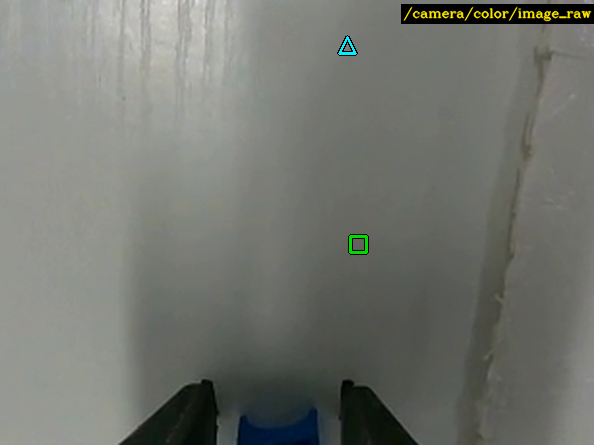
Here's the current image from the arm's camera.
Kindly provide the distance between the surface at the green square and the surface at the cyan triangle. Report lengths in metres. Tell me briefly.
0.035 metres or so.

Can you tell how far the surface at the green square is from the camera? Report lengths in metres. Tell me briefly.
Roughly 0.140 metres.

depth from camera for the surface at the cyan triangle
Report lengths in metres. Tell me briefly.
0.132 metres.

